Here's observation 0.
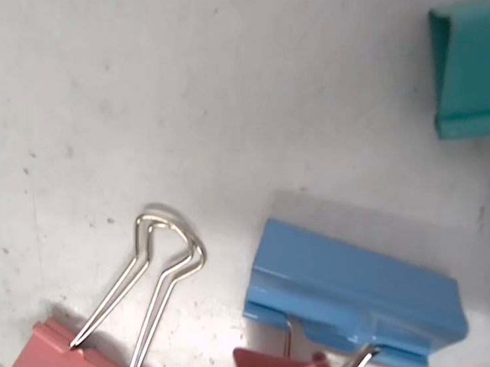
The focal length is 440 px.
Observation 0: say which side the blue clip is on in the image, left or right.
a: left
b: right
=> b
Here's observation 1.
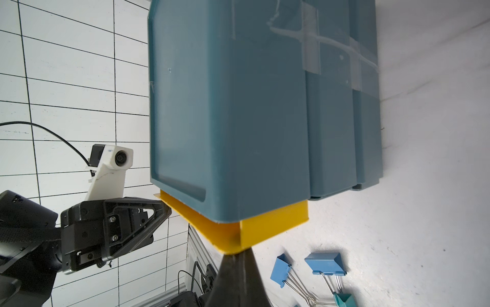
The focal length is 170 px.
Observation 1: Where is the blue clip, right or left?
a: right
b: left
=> a
